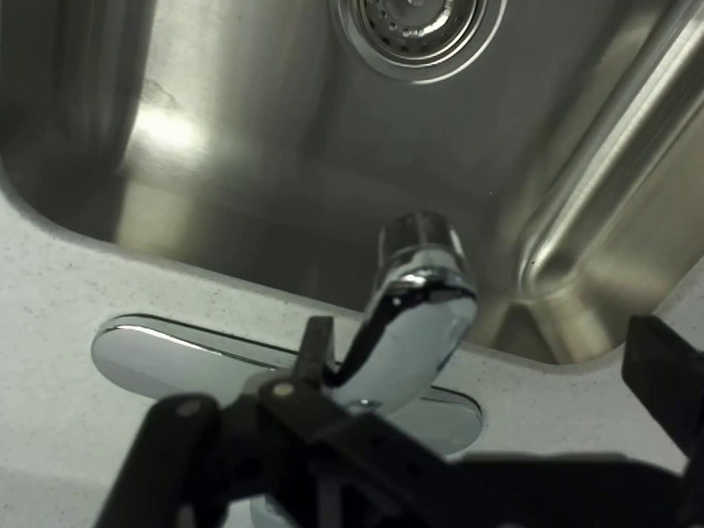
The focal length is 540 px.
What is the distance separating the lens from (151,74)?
38.4 cm

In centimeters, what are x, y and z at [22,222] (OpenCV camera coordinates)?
(-16.6, -2.1, 27.9)

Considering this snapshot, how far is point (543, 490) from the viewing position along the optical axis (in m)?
0.09

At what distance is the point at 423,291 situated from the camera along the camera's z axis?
13.2 cm

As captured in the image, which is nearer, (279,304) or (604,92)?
(279,304)

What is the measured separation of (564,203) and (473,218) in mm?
74

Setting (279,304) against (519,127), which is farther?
(519,127)

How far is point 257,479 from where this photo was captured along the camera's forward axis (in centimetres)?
11.6

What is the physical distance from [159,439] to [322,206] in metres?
0.34

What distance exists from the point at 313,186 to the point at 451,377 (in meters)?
0.18

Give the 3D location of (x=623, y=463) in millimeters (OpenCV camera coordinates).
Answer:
(48, 35, 93)

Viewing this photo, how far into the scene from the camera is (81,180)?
1.138 ft

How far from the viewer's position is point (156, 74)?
384mm

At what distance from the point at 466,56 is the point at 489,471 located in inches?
14.06

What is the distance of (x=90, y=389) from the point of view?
0.35m

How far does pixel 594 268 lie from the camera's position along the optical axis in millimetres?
422

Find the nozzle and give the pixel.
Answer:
(413,323)
